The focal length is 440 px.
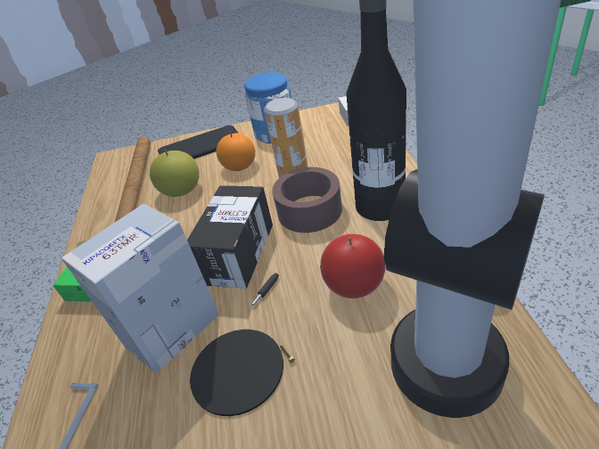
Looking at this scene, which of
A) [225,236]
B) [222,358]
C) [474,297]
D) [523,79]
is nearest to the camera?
[523,79]

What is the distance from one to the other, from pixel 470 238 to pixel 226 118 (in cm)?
217.0

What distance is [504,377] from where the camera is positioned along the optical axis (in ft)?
1.341

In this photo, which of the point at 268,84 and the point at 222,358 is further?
the point at 268,84

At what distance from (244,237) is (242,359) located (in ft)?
0.500

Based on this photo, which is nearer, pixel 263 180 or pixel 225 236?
pixel 225 236

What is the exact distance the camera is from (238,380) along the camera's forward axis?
48.3 centimetres

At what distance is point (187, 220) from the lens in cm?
71.7

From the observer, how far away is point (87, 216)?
2.509 feet

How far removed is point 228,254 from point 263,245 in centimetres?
10.0

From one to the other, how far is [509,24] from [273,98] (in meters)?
0.644

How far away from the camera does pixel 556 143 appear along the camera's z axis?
174.8 centimetres

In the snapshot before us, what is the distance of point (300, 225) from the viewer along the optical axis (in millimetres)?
645

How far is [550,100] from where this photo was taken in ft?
6.607

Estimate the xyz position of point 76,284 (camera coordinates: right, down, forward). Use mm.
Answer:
(-290, 78, 593)

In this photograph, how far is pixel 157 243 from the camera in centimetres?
44.8

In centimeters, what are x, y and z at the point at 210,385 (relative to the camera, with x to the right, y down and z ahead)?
(-9.6, 17.4, 48.4)
